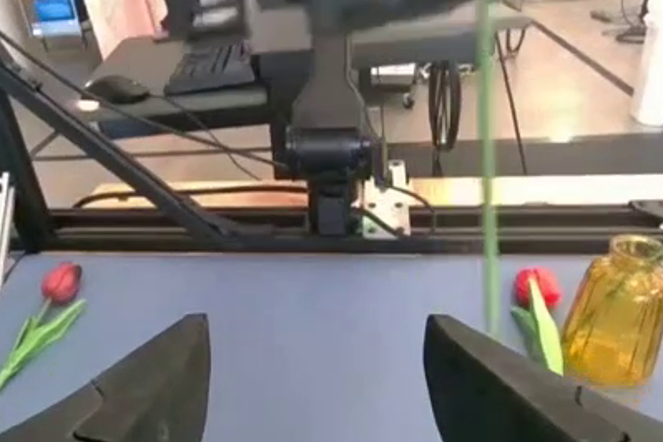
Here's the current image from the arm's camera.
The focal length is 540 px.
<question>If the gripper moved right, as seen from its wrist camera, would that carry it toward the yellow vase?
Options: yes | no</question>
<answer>yes</answer>
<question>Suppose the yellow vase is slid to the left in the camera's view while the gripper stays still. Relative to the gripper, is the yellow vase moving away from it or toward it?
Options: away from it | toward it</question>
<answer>toward it</answer>
